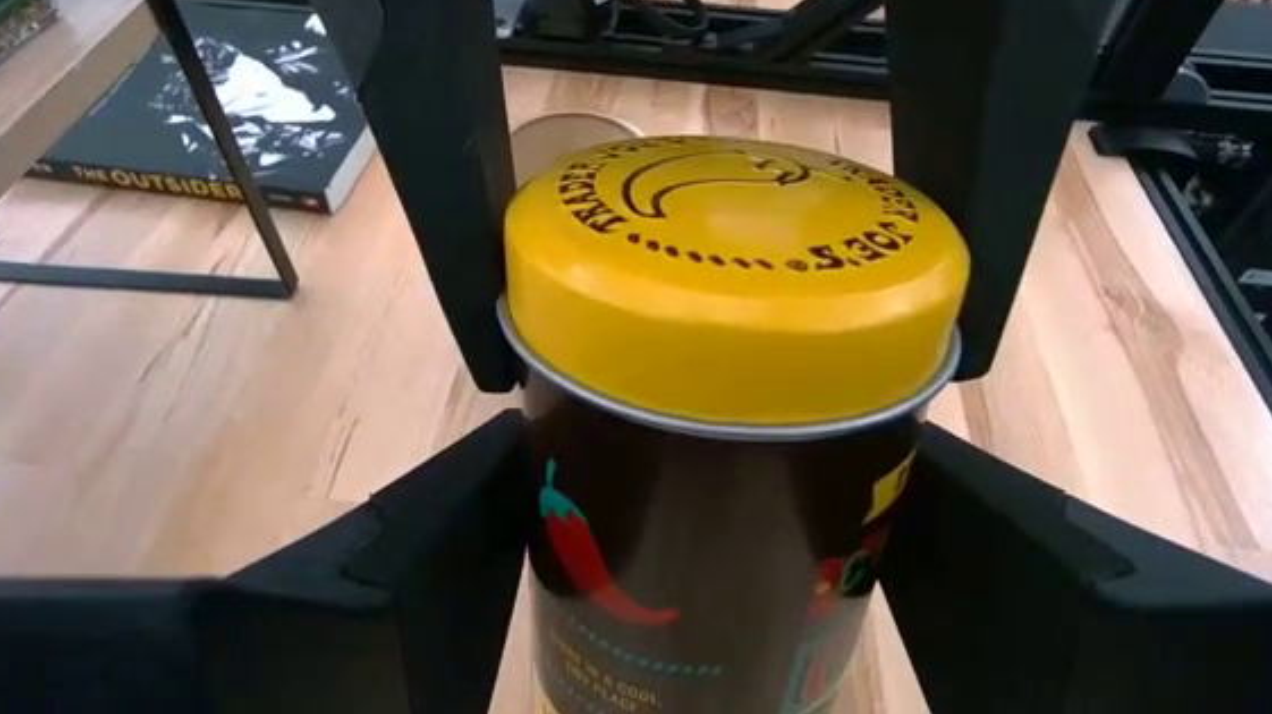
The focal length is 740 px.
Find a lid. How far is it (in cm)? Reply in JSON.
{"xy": [740, 273], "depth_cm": 6.2}
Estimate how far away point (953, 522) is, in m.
0.08
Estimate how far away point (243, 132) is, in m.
0.40
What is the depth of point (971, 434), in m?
0.31
